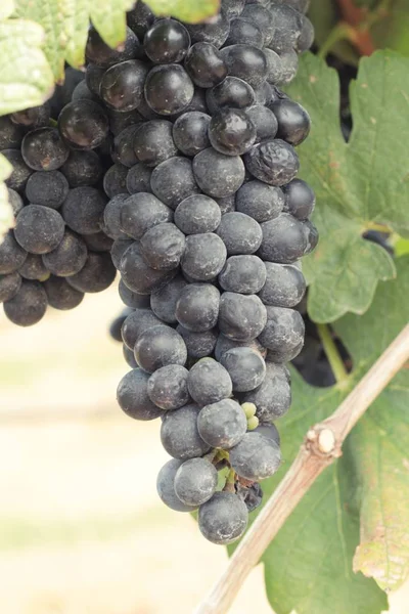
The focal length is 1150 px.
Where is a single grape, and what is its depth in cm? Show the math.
Position in the image: (141, 272)
Opposite edges: (122, 258), (162, 286)
Span in pixels = √((162 - 122)² + (286 - 258)²) = 49 px
Real span ≈ 1.3 cm
Depth = focal length · real span / span in pixels = 1150 · 1.3 / 49 = 30.5 cm
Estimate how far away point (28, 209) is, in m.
0.33
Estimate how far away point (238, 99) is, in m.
0.30
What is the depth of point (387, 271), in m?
0.40
